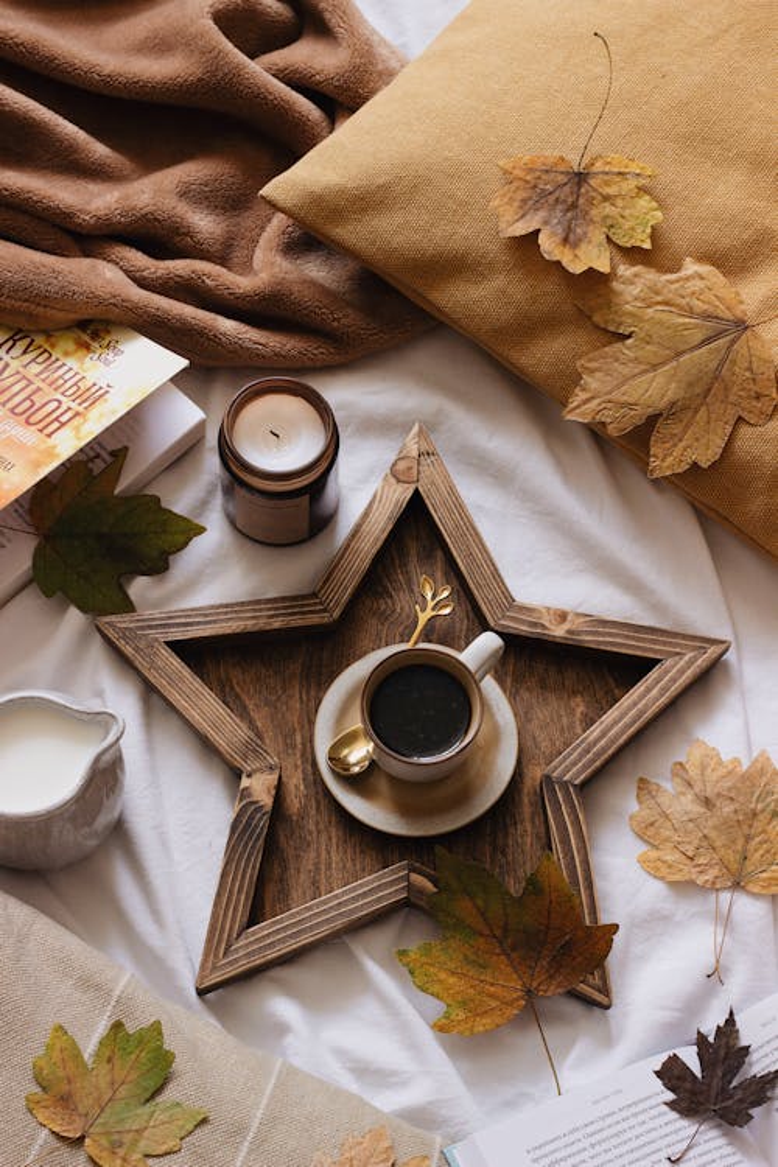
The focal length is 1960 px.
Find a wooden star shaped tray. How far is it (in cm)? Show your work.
Position in the image: (332, 630)
Endpoints: (238, 789), (719, 640)
Apparent span = √((719 − 238)² + (789 − 640)²) = 504 px
True span ≈ 31.4 cm
Distance from the camera = focal length × true span ÷ apparent span = 1960 × 31.4 ÷ 504 = 122.1 cm
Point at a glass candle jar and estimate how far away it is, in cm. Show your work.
Position in the image: (279, 461)
Endpoints: (276, 377), (282, 543)
Apparent span = √((282 − 276)² + (543 − 377)²) = 166 px
True span ≈ 10.4 cm
Distance from the camera = focal length × true span ÷ apparent span = 1960 × 10.4 ÷ 166 = 122.8 cm
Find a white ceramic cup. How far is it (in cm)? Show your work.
Position in the image: (470, 683)
Endpoints: (392, 775), (483, 632)
Apparent span = √((483 − 392)² + (775 − 632)²) = 169 px
True span ≈ 10.0 cm
Distance from the camera = focal length × true span ÷ apparent span = 1960 × 10.0 ÷ 169 = 116.0 cm
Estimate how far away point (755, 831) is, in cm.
119.8
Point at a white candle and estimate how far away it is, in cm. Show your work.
Position in the image: (279, 433)
Endpoints: (232, 430), (325, 434)
Apparent span = √((325 − 232)² + (434 − 430)²) = 93 px
True span ≈ 5.8 cm
Distance from the camera = focal length × true span ÷ apparent span = 1960 × 5.8 ÷ 93 = 122.2 cm
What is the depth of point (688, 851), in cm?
120.3
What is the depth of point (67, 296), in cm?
126.3
